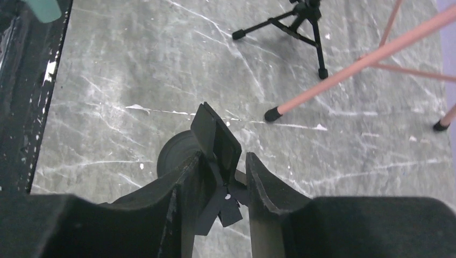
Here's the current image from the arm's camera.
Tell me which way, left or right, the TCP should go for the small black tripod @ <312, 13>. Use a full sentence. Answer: For alignment with the small black tripod @ <312, 13>, the direction of travel is right.
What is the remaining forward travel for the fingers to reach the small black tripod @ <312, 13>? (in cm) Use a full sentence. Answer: Along the gripper's pointing direction, the small black tripod @ <312, 13> lies ahead of the fingertips by 27 cm.
